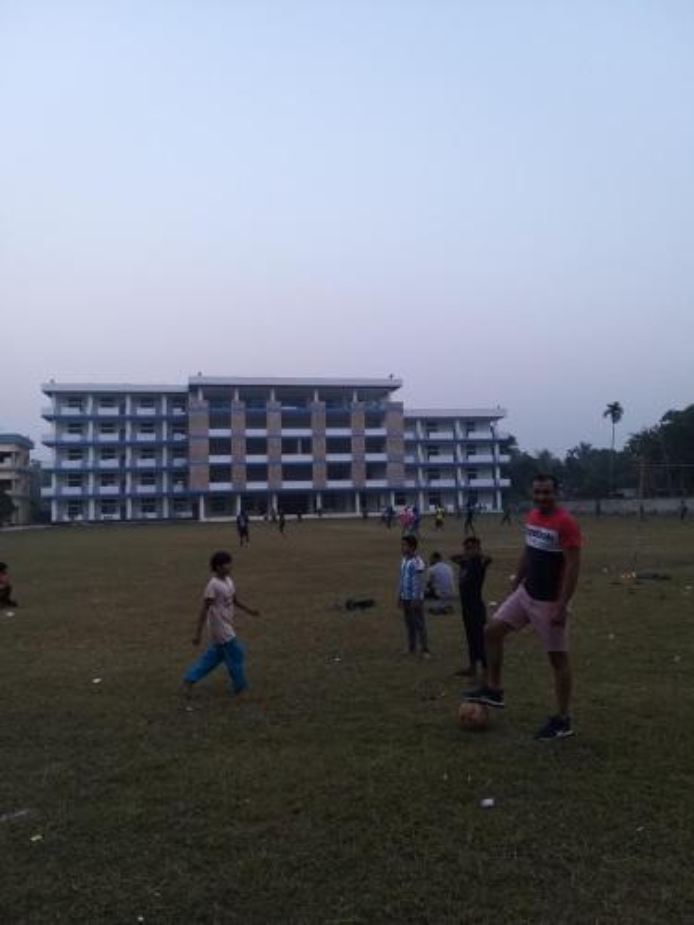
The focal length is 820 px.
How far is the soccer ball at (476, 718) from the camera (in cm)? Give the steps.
Opposite edges: (458, 716), (491, 716)
Real size ≈ 26.2 cm
Apparent size = 491 − 458 = 33 px
Distance = focal length × real size / apparent size = 820 × 26.2 / 33 = 651.0 cm
